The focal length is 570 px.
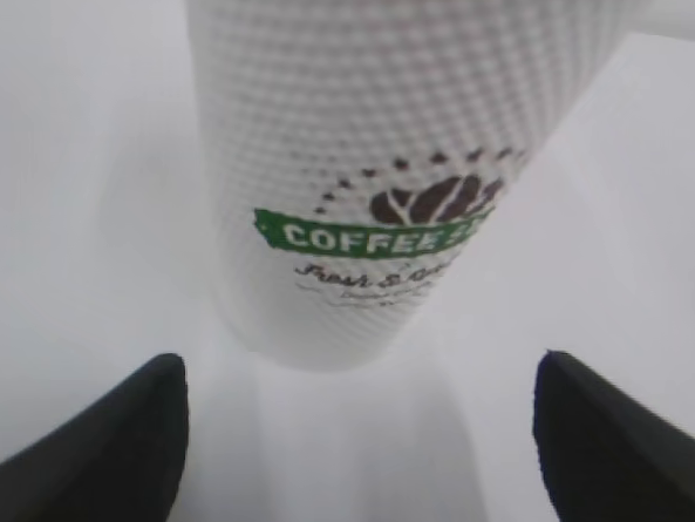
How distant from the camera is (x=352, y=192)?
102 millimetres

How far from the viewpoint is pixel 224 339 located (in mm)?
161

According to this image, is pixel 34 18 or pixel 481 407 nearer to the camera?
pixel 481 407

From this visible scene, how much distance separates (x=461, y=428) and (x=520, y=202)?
0.107 metres

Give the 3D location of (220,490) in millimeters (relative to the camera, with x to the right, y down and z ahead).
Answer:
(-29, 53, 136)

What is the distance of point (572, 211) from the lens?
0.236m

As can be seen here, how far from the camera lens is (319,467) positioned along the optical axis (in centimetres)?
14.4

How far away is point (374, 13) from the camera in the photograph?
7.4cm

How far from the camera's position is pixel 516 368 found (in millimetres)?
177

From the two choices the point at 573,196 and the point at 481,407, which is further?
the point at 573,196

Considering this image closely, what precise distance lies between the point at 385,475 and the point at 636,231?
157 millimetres

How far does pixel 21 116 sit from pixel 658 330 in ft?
0.758

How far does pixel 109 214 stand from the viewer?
18.0 cm

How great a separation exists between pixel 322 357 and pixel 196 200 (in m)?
0.072

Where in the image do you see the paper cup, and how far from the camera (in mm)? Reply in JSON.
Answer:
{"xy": [386, 157], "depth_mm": 95}

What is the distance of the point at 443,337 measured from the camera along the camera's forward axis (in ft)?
0.588

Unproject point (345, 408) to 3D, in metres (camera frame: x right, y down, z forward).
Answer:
(-0.001, 0.040, 0.156)

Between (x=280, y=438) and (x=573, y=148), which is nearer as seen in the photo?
(x=280, y=438)
